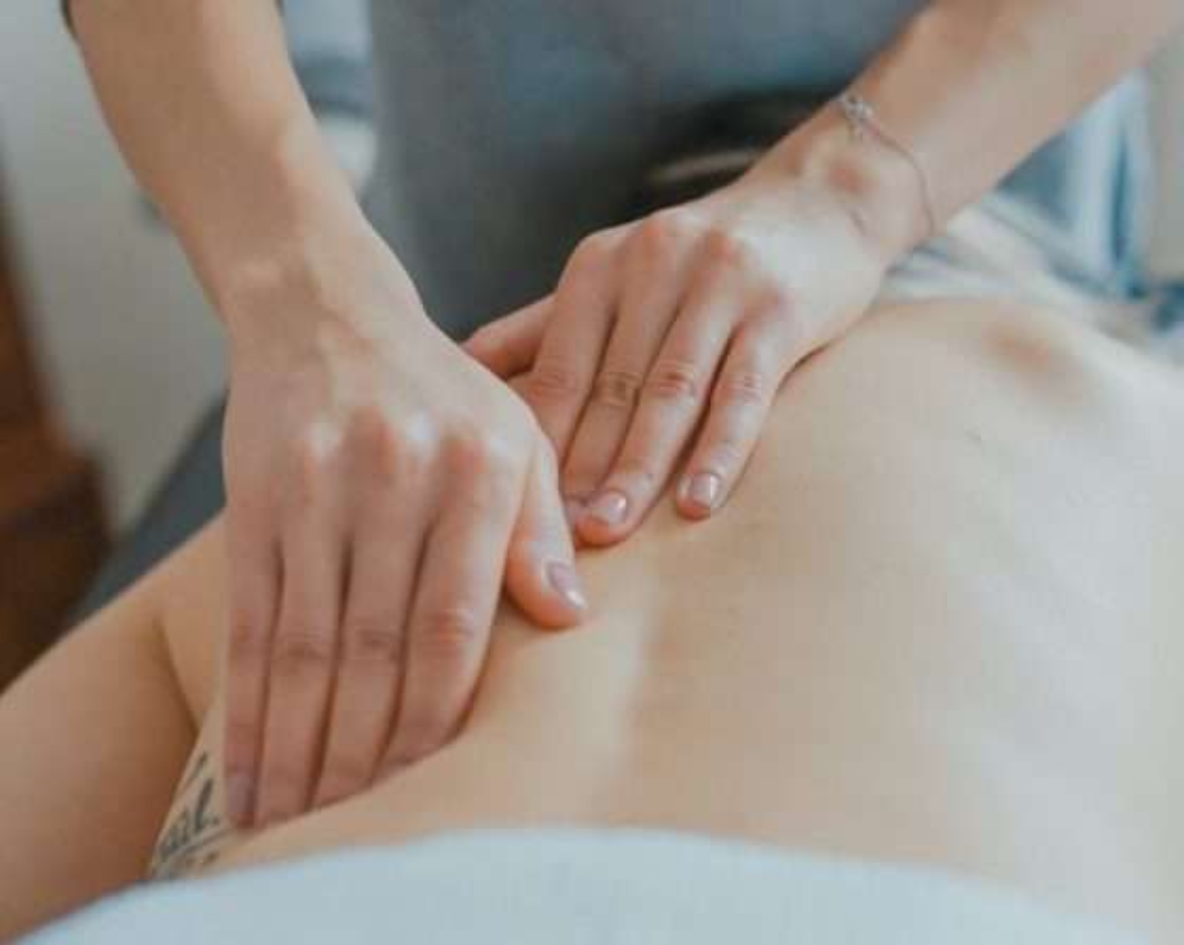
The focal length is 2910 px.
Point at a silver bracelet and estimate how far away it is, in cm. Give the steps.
Location: (878, 130)
Endpoints: (844, 91), (935, 233)
Size in the image = √((935 - 844)² + (233 - 91)²) = 169 px
Physical size ≈ 5.5 cm
Distance from the camera = focal length × physical size / size in the image = 2910 × 5.5 / 169 = 94.7 cm
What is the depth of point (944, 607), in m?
0.715
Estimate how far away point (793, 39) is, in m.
1.048
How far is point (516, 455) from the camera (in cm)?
77.4
